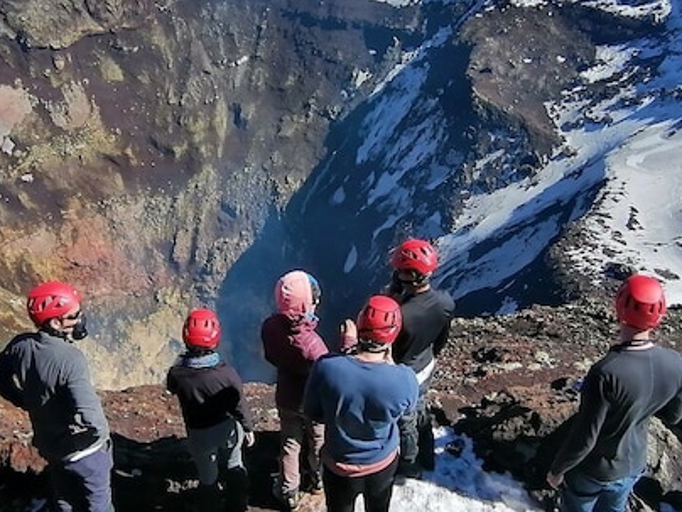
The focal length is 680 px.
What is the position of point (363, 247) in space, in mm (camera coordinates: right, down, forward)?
(2229, -880, 67186)

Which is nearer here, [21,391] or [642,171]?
[21,391]

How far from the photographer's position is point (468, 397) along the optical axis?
1223cm

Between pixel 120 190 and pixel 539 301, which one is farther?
pixel 120 190

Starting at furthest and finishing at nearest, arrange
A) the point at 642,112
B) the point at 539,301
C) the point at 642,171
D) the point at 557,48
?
the point at 557,48, the point at 642,112, the point at 642,171, the point at 539,301

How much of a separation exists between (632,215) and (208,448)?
44570 mm

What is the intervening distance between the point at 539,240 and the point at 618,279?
11598 millimetres

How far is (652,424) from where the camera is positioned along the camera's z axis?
8.52 metres

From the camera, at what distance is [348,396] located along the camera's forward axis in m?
5.59

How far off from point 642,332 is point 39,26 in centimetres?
7382

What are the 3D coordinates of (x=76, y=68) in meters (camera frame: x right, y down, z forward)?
(-27.45, -19.50, 69.83)

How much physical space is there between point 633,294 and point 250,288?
69.5 meters

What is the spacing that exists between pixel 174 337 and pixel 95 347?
9809 millimetres

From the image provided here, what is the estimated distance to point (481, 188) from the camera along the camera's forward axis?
62018 mm

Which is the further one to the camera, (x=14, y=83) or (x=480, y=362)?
(x=14, y=83)

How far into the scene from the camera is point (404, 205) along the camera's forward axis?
67561 millimetres

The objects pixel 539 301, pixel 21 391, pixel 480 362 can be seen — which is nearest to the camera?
pixel 21 391

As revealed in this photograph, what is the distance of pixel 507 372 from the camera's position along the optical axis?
1394 cm

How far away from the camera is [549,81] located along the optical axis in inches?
2755

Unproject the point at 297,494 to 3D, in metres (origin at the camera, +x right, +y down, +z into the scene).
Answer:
(-0.49, 2.71, 7.87)

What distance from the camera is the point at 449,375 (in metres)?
13.9

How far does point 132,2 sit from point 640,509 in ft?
263

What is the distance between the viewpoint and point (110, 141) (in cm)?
6971
